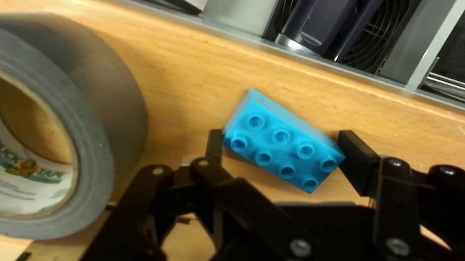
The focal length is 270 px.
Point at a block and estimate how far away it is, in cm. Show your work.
Location: (279, 145)
Opposite edges: (266, 170), (300, 118)
Apparent size = sqrt((300 - 266)**2 + (170 - 118)**2) = 62 px
Physical size ~ 3.6 cm
Distance = focal length * physical size / apparent size = 270 * 3.6 / 62 = 15.7 cm
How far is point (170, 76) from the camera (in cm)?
15.4
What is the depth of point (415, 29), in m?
0.262
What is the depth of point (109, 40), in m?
0.147
